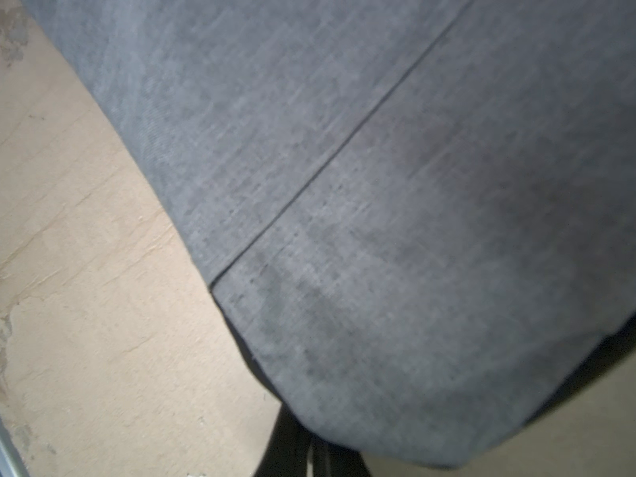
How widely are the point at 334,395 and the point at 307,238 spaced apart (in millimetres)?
47

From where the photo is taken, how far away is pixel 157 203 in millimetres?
123

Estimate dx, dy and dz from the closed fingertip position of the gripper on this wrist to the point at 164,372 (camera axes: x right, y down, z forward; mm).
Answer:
(-67, 6, 22)

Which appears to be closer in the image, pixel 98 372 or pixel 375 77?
pixel 375 77

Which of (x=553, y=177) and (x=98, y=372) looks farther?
(x=98, y=372)

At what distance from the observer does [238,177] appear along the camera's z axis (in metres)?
0.097

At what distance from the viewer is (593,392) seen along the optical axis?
3.20 inches

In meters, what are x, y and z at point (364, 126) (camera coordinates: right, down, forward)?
(0.013, -0.030, 0.077)

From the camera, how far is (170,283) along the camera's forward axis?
120mm

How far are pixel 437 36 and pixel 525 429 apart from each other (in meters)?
0.113

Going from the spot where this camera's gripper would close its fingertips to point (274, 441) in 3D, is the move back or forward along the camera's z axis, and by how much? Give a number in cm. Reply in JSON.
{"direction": "back", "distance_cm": 3.1}

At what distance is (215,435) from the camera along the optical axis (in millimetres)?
110

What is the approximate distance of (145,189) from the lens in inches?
4.95

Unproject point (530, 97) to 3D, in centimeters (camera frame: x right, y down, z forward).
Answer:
(5.7, -3.5, 7.3)

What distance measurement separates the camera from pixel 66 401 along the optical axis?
13.1 centimetres

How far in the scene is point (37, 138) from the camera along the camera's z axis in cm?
14.8

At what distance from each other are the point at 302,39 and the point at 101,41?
11.5 cm

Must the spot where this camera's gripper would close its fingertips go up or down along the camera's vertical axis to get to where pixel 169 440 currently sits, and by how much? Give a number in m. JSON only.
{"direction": "down", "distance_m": 0.032}

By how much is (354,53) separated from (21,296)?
20.3cm

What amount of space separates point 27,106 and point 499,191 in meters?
0.242

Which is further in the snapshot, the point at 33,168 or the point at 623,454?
the point at 33,168

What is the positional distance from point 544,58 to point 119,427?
0.671 ft

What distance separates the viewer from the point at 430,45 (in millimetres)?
75

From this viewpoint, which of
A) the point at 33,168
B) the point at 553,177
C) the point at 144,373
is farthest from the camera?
the point at 33,168

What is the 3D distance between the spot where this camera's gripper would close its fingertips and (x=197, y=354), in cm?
5.4

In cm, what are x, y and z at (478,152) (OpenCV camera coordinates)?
(4.4, -2.2, 7.5)

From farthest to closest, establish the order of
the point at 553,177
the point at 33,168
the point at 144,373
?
the point at 33,168 → the point at 144,373 → the point at 553,177
